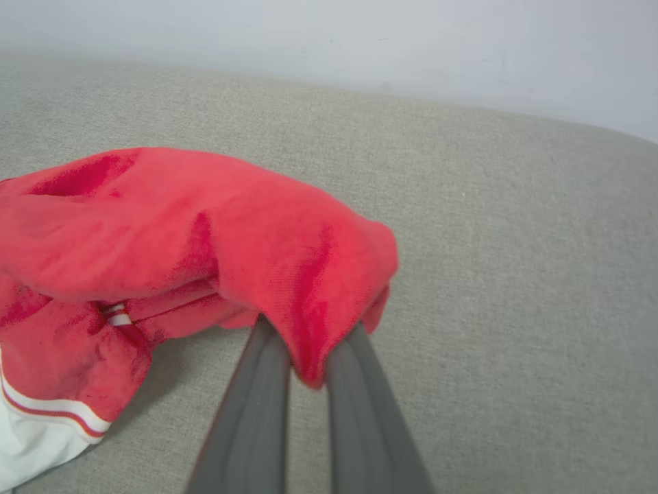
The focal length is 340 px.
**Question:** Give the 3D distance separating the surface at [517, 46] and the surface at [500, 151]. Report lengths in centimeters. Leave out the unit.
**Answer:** 21.6

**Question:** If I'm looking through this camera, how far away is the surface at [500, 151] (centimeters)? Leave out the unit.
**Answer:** 31.8

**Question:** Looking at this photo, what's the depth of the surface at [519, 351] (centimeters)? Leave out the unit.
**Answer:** 22.4

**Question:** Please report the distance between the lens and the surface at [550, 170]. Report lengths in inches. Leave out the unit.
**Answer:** 12.2

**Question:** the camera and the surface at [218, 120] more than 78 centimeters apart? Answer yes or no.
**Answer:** No

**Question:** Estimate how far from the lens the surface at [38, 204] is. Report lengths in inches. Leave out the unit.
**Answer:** 5.8

